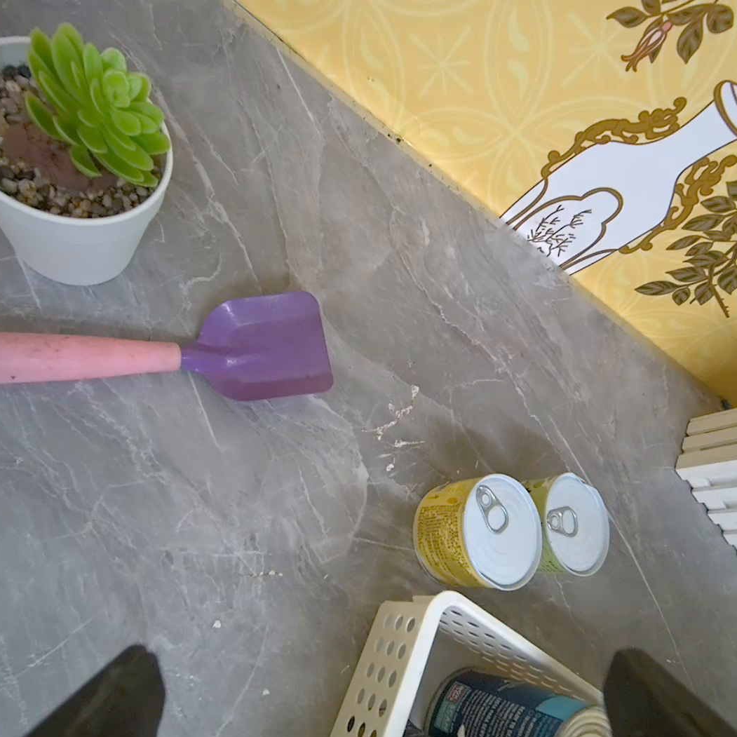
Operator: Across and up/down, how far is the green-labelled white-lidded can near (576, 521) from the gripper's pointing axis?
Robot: right 6.3 inches and down 6.2 inches
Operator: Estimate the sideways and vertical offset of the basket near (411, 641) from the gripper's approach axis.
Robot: right 0.8 inches and down 5.5 inches
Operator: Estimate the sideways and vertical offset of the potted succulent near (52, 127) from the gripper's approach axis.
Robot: left 5.4 inches and up 3.8 inches
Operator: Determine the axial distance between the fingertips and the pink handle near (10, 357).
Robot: about 6.3 inches
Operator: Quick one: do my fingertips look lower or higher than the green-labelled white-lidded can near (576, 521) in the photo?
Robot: lower
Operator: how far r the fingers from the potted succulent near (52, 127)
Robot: about 9.4 inches
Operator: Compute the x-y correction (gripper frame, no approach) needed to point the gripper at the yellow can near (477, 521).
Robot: right 2.8 inches and down 4.9 inches
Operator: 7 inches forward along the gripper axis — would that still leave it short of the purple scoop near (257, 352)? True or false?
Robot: true
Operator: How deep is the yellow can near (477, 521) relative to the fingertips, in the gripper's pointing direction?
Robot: about 7.7 inches
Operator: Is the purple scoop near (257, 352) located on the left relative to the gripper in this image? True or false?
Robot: true
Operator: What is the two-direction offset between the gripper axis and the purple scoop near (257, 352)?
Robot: left 3.2 inches and down 1.0 inches
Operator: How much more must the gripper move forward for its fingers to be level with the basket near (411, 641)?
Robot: about 4.6 inches
